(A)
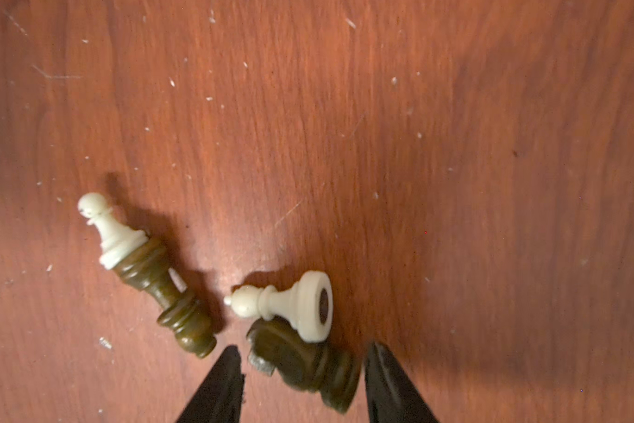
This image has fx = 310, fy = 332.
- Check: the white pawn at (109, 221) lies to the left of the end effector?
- yes
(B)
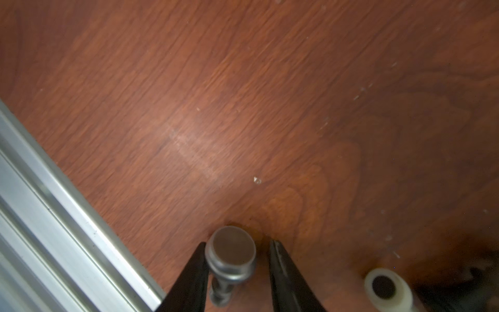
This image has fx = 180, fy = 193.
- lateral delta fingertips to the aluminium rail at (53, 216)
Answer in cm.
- 11.8 cm left
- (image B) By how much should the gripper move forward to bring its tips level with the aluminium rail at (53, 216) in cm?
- 1.8 cm
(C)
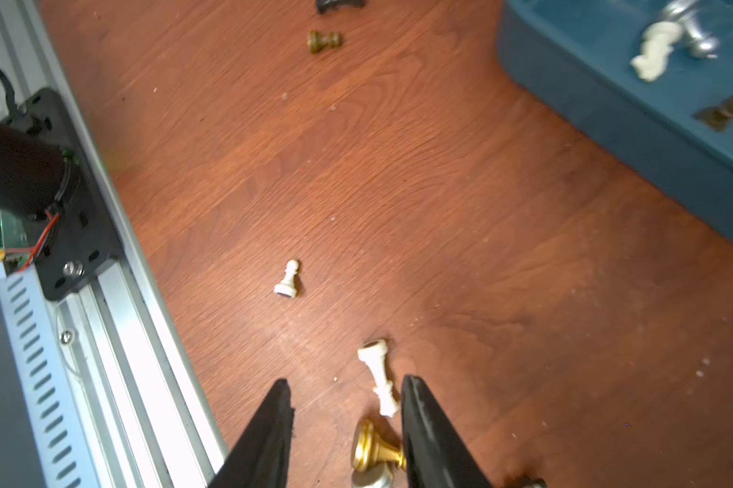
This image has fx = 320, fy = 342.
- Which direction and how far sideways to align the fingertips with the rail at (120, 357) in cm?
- 17.9 cm left
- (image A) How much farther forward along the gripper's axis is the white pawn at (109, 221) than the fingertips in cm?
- 2.7 cm
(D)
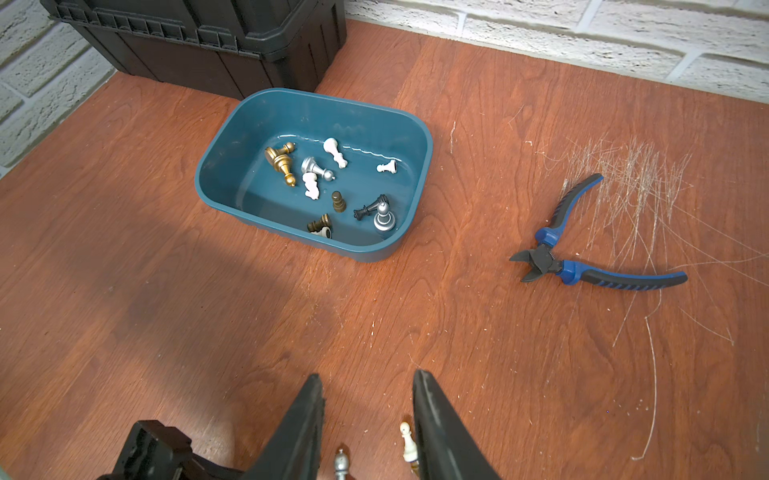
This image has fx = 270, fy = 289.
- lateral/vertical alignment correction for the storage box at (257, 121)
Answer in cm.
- 15.5 cm left, 5.6 cm up
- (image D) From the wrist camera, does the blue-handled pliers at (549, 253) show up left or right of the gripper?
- right
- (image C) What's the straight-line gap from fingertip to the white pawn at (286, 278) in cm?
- 14.0 cm
